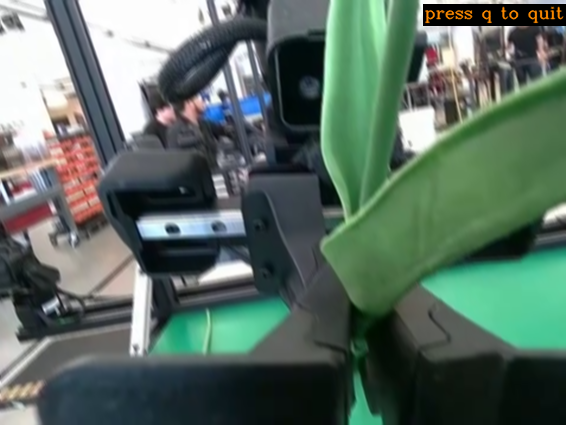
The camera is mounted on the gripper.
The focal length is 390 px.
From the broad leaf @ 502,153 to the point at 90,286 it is 3.64 m.
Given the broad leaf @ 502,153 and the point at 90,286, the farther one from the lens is the point at 90,286.
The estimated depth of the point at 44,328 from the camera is 0.71 m.
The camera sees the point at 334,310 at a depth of 0.07 m.
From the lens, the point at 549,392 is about 0.03 m away.
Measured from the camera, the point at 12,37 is 4.54 m away.
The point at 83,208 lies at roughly 4.79 m from the camera.
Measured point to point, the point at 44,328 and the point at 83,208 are 4.53 m apart.
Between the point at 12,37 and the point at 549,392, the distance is 5.81 m.
